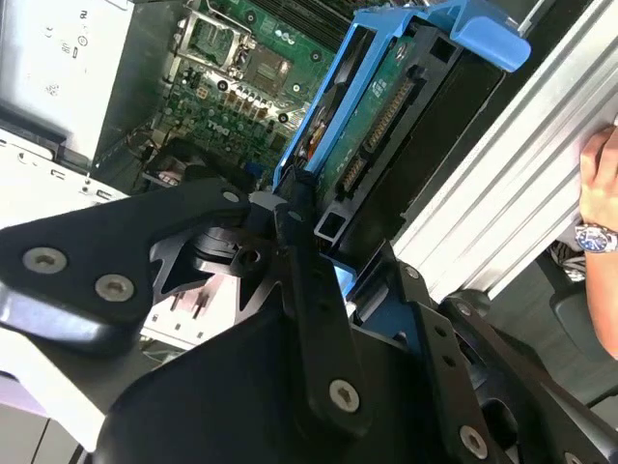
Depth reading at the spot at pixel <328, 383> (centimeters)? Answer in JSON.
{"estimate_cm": 7}
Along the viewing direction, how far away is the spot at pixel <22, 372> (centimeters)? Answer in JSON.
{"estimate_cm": 6}
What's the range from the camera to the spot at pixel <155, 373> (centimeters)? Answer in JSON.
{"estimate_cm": 6}
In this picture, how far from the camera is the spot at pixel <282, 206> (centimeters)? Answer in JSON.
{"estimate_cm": 12}
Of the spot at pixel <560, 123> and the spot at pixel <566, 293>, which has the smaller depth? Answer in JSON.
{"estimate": "spot at pixel <560, 123>"}
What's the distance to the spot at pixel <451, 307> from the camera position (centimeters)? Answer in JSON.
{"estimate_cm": 12}
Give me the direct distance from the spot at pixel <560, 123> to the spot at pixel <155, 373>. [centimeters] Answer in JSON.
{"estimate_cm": 53}
